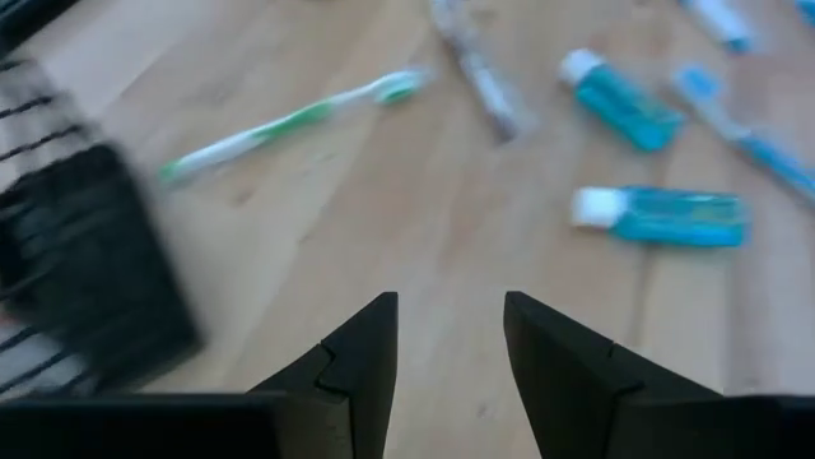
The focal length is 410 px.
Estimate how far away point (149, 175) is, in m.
0.266
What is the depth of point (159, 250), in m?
0.230
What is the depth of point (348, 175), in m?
0.266
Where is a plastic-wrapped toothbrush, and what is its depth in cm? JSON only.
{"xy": [397, 84], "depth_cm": 29.5}
